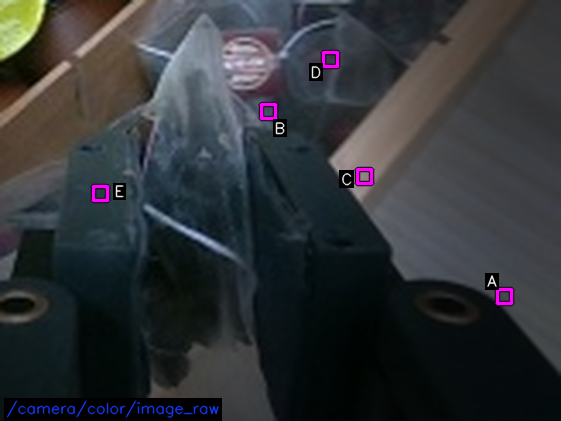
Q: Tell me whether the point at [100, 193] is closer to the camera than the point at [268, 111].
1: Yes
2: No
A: 1: Yes
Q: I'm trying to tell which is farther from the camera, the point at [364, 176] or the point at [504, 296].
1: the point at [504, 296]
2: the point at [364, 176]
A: 1: the point at [504, 296]
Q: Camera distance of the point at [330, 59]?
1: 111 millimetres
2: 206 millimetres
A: 2: 206 millimetres
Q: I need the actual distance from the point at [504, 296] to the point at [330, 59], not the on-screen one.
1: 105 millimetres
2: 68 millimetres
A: 1: 105 millimetres
